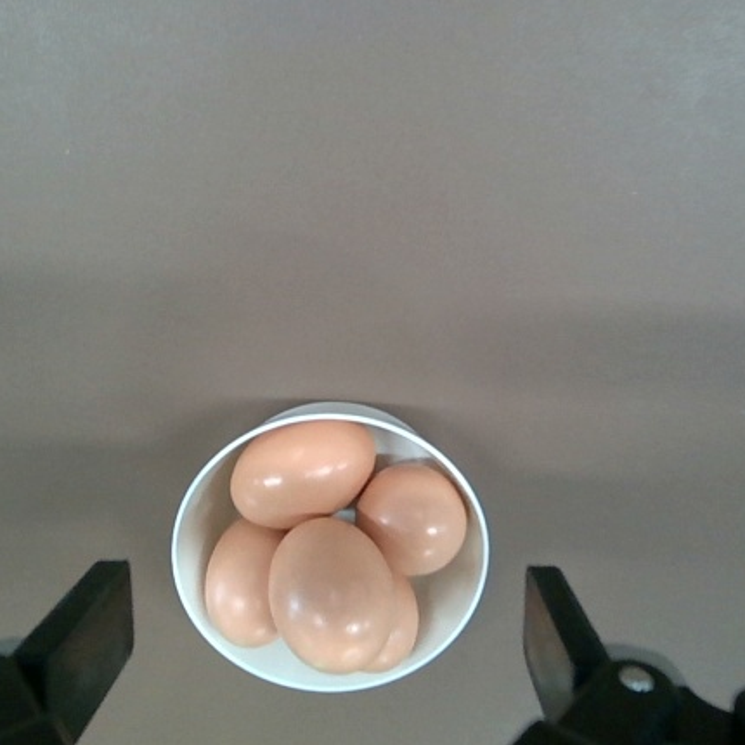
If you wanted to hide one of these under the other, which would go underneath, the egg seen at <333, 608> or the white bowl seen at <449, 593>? the egg
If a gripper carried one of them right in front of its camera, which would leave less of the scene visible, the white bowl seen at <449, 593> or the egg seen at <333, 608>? the white bowl
